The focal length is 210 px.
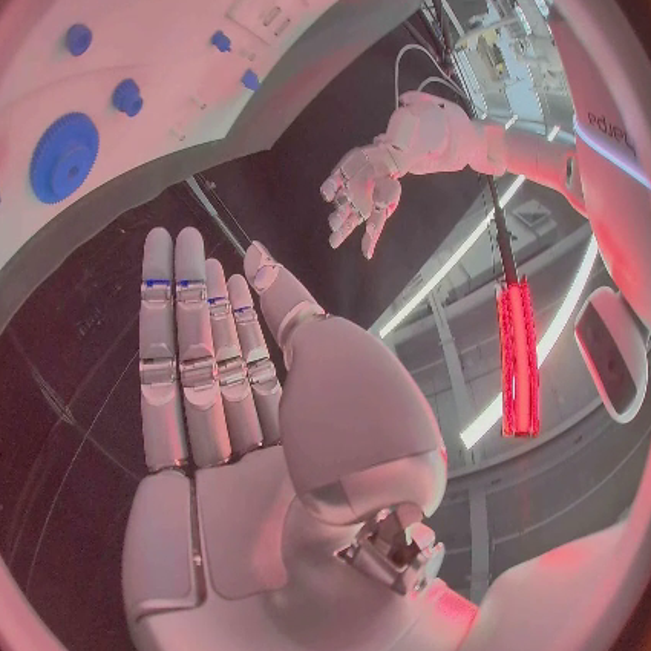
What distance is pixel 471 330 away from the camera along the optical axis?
2540 mm

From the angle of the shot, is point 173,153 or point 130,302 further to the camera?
point 130,302

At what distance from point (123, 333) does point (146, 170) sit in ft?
1.83

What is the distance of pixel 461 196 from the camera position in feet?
4.23

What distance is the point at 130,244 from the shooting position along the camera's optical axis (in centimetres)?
46.7

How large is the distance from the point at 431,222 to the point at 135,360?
1.77 meters

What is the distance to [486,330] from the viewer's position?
2.41m

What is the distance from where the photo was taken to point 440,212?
1305mm

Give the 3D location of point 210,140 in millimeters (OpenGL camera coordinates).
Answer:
(-196, 264, -270)

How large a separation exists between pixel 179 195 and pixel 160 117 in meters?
0.65

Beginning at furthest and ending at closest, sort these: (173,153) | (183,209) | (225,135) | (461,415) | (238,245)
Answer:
(461,415)
(238,245)
(183,209)
(225,135)
(173,153)

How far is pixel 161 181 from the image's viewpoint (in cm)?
22.7

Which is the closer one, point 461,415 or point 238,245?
point 238,245

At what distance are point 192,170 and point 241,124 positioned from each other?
12.7cm

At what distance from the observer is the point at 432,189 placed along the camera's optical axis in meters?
1.21

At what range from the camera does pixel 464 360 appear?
8.357 ft

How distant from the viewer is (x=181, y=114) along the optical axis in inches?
6.05

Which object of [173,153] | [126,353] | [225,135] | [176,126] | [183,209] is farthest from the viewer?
[183,209]

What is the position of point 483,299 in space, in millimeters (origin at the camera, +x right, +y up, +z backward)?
(2270, 284, -2498)

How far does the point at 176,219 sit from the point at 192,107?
61.1cm

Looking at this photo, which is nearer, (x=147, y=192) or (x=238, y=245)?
(x=147, y=192)

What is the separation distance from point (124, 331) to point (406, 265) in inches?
63.02

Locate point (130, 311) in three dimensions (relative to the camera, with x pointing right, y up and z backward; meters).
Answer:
(-0.650, 0.035, -0.498)
